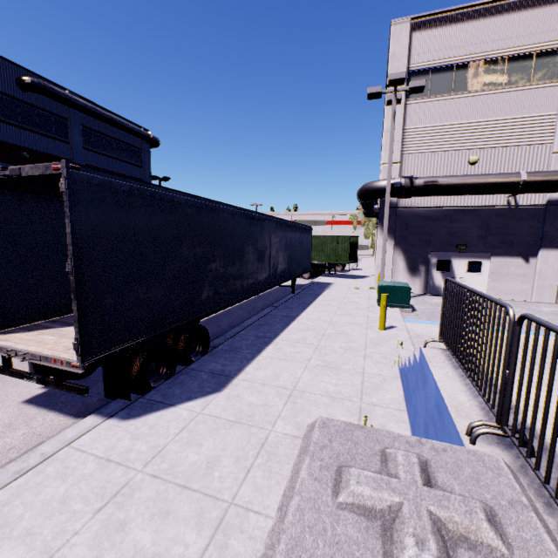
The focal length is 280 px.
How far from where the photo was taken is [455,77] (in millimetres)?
15023

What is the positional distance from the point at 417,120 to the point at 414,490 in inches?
750

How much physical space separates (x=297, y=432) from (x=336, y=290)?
42.0 feet

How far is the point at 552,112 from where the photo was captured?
13.8 metres

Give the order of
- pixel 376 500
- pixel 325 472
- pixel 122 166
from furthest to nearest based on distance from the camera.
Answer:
pixel 122 166
pixel 325 472
pixel 376 500

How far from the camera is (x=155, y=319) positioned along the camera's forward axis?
525 centimetres

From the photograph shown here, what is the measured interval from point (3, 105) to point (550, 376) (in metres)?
30.2

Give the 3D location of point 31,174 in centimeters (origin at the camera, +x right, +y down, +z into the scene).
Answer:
(-338, -142, 381)

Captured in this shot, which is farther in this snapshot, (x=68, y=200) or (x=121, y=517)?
(x=68, y=200)

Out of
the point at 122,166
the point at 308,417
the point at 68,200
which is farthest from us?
the point at 122,166

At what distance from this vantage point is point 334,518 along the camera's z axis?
101 cm

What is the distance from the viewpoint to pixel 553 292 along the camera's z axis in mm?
14523

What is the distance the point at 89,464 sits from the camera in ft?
11.5

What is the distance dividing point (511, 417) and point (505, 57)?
19743mm

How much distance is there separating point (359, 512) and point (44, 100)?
3146 centimetres

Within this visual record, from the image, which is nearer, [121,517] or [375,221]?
[121,517]

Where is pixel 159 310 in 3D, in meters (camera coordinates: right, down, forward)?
(-2.28, 0.61, 5.34)

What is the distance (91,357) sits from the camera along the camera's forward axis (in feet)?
13.4

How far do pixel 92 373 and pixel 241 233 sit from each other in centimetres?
513

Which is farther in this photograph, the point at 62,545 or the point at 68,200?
the point at 68,200

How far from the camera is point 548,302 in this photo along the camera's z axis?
14.6 meters

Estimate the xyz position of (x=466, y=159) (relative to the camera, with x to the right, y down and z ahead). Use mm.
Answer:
(10238, -6485, 15203)

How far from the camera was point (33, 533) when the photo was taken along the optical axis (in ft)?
8.79
